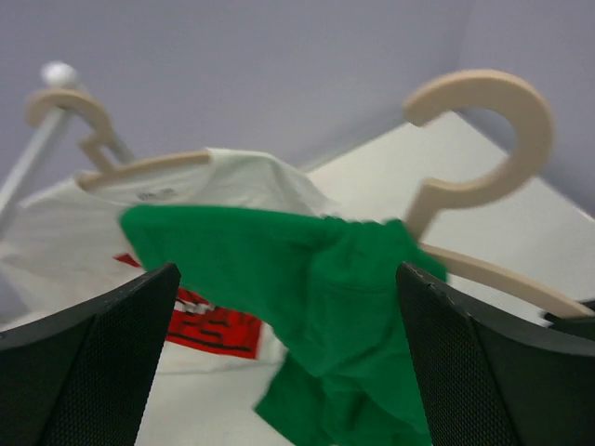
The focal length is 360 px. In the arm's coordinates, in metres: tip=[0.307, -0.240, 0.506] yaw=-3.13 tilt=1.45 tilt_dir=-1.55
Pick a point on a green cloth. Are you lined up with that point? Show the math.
Green cloth: pixel (314, 276)
Spot straight below the gripper: (325, 423)
Gap right in the image ≈ 0.009 m (measured in the arm's xy plane; from this camera angle, the point appears left of the landing spot)
Gap up in the image ≈ 0.046 m
Image right, in the arm's axes = (cos(yaw), sin(yaw)) = (cos(-3.13), sin(-3.13)) = (-1.000, -0.012)
Image up, in the arm's axes = (-sin(yaw), cos(yaw)) = (0.012, -1.000)
Move = gap right × image right + gap up × image up = 0.009 × (-1.000, -0.012) + 0.046 × (0.012, -1.000) = (-0.008, -0.046) m
Goal = tip + move = (0.307, -0.240) + (-0.008, -0.046) = (0.299, -0.286) m
Length of the move = √((-0.008)² + (-0.046)²) = 0.047 m
Lined up (within 0.02 m)? 0.047 ≥ 0.02, so no
